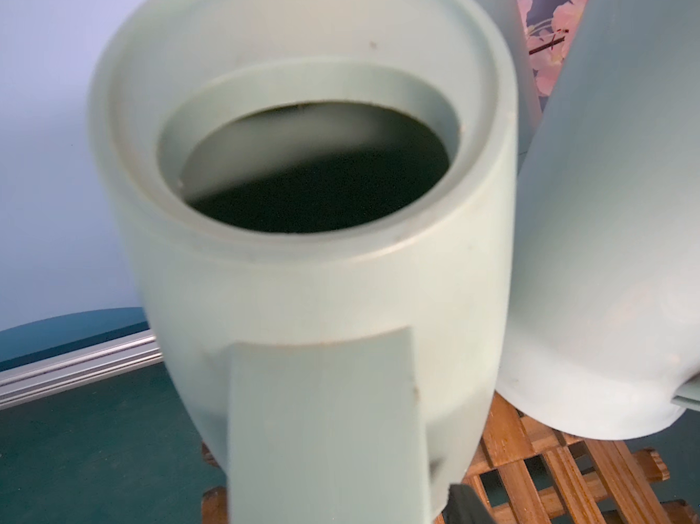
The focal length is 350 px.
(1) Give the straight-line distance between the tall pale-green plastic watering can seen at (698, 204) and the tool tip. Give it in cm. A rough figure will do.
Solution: 10
